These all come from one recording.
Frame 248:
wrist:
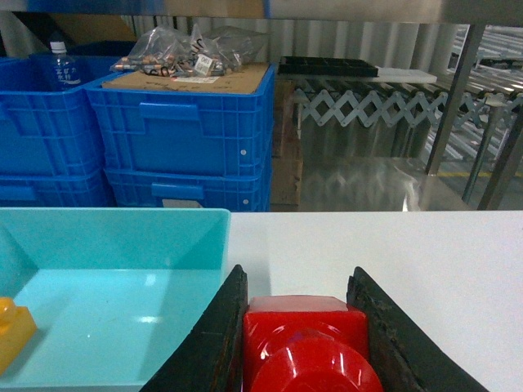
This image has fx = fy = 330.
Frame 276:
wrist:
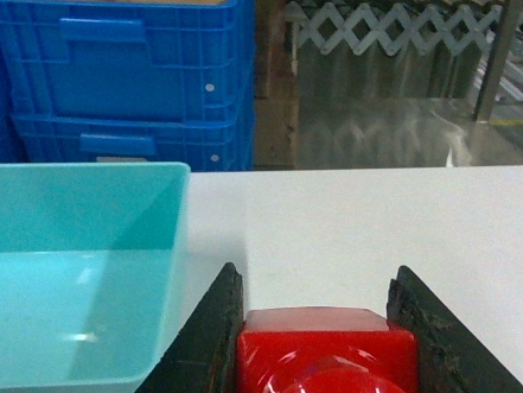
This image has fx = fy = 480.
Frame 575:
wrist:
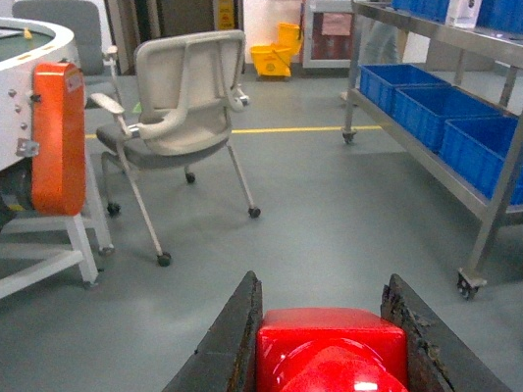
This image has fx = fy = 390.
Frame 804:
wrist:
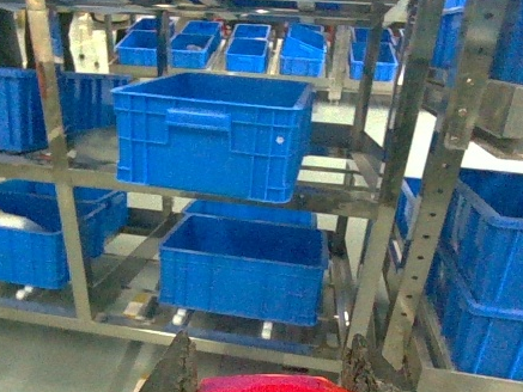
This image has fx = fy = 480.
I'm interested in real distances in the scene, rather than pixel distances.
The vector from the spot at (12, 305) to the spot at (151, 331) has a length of thirty-nine centimetres.
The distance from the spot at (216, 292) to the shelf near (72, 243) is thirty-eight centimetres.
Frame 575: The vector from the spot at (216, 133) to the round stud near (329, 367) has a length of one hundred fifty-nine centimetres.
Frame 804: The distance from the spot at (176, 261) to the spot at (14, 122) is forty-nine centimetres.
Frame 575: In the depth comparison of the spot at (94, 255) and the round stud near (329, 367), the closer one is the round stud near (329, 367).
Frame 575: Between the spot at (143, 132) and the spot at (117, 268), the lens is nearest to the spot at (143, 132).
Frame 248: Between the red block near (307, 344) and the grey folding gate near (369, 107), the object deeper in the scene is the grey folding gate.
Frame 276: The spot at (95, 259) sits forty-nine centimetres from the camera.
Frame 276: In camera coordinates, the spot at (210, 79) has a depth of sixty-three centimetres.
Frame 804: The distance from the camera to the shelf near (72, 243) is one hundred five centimetres.
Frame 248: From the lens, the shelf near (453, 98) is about one hundred twenty-four centimetres away.
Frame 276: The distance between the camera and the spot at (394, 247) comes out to fifty-three centimetres.
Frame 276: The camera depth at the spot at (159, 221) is forty-eight centimetres.
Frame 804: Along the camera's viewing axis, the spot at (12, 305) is one hundred nineteen centimetres out.
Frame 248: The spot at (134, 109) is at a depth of fifty-nine centimetres.
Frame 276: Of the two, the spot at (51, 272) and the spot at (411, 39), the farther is the spot at (411, 39).
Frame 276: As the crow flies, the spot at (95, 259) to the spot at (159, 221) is eight centimetres.
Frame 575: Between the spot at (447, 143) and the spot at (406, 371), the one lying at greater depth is the spot at (447, 143).
